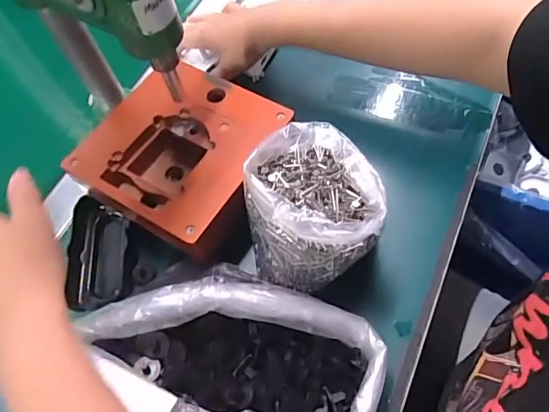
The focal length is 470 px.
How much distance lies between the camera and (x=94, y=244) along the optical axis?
0.440 m

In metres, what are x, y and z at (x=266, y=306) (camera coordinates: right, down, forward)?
(-0.006, 0.074, 0.345)

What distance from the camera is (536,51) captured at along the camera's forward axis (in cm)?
32.1

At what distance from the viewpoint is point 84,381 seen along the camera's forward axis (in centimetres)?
26.7

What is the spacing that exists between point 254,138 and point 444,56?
181mm

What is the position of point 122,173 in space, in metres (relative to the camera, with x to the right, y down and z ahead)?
(-0.133, -0.029, 0.423)

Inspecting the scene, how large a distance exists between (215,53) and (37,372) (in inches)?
14.24

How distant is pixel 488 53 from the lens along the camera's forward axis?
364mm

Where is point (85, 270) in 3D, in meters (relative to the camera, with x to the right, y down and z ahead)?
(-0.169, 0.058, 0.433)

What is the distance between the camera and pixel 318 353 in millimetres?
358

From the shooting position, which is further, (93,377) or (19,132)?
(19,132)

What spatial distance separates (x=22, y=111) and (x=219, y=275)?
78.2 cm

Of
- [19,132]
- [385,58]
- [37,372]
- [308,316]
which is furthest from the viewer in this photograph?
[19,132]

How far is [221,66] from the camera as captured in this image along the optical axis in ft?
1.598

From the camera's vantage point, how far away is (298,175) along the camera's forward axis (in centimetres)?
37.4

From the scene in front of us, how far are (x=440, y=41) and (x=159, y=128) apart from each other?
0.262 m

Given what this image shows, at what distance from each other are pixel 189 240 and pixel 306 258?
0.312 ft

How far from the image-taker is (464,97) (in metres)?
0.477

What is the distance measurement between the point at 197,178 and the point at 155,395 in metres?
0.169

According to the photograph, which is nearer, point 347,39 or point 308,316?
point 308,316

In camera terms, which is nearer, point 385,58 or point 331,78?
point 385,58

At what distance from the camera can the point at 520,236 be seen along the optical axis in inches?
26.91

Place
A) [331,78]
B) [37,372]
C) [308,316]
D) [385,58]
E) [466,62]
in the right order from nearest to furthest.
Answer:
[37,372], [308,316], [466,62], [385,58], [331,78]
